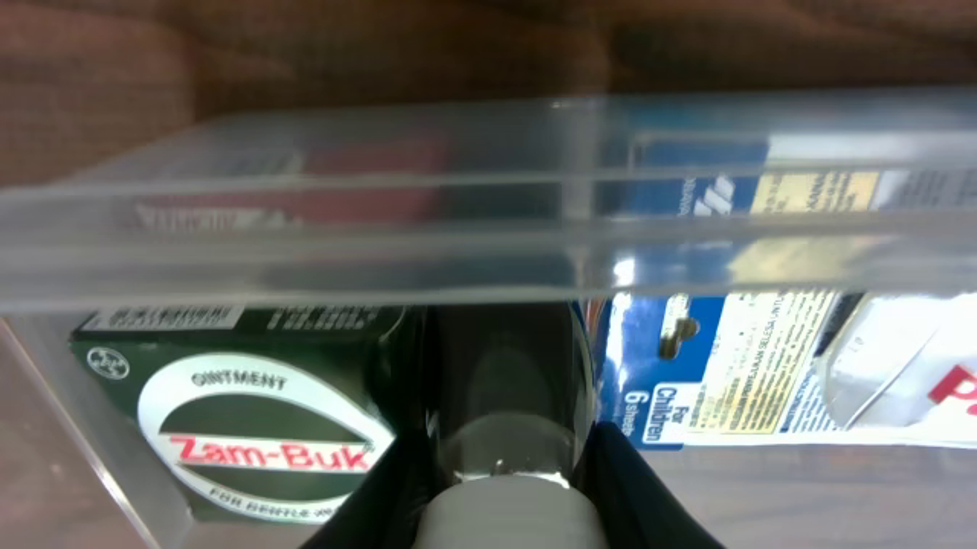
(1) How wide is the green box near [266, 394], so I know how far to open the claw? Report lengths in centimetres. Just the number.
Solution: 5.6
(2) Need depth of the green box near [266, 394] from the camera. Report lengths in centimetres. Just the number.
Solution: 8.9
